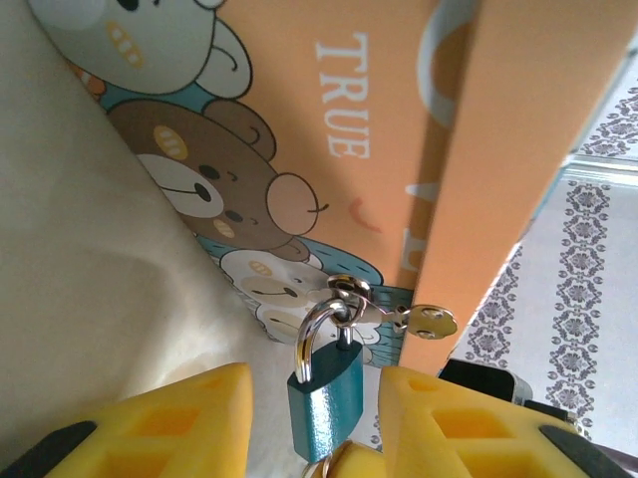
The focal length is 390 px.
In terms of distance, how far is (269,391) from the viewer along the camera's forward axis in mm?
193

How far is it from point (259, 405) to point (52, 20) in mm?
167

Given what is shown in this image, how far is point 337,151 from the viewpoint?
0.060m

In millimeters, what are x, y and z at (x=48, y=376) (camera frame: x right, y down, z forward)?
(-47, 24, 68)

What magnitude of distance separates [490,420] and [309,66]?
6.5 centimetres

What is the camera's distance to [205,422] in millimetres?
65

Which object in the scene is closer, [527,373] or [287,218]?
[287,218]

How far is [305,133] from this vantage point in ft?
0.194

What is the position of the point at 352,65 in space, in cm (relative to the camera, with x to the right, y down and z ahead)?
(0.5, -2.1, 4.7)

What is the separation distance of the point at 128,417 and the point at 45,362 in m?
0.017

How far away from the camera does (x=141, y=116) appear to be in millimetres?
67

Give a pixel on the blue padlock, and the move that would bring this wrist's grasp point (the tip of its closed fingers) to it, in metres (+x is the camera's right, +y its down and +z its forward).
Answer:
[326, 398], offset (0.003, 0.006, 0.006)

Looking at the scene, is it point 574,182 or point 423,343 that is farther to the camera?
point 574,182

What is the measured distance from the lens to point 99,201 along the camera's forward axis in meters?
0.072

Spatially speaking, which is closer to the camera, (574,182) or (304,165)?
(304,165)

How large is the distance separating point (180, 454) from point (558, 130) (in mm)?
65

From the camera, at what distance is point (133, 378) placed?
9.1 cm

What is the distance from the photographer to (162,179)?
8.3cm
